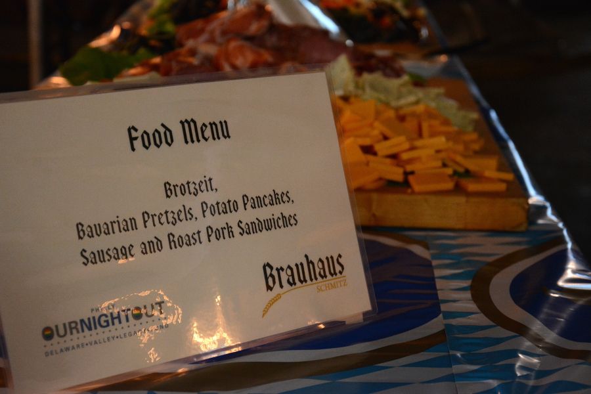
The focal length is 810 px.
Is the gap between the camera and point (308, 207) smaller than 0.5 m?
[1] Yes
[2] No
[2]
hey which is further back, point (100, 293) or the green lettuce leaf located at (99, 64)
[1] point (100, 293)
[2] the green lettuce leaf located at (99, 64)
[2]
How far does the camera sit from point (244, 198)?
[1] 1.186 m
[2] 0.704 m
[2]
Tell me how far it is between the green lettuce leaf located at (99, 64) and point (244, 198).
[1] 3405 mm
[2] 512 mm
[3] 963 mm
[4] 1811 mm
[2]
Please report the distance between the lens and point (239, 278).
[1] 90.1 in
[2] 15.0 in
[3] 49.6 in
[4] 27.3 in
[4]
